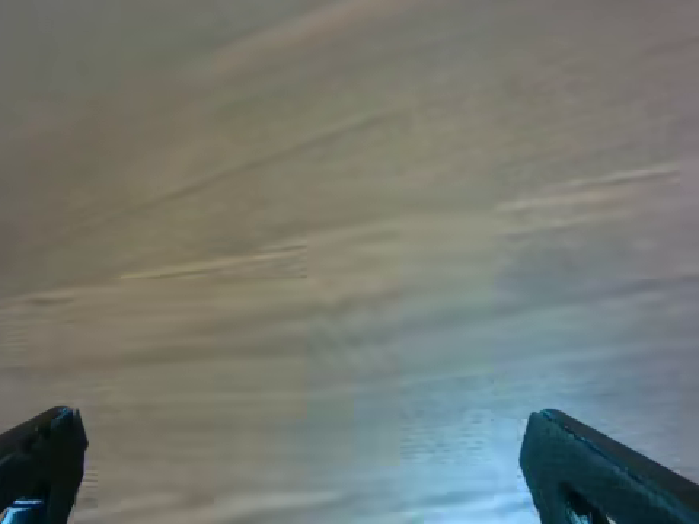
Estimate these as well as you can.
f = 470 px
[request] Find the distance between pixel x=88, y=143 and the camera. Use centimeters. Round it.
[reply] 55 cm
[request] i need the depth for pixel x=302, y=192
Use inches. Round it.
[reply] 14 in
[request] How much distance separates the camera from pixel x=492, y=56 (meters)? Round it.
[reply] 0.39 m
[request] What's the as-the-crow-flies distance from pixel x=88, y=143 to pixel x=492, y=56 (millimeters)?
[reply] 462 mm
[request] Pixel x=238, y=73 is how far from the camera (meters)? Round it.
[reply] 0.53 m
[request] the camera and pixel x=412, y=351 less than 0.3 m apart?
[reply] yes
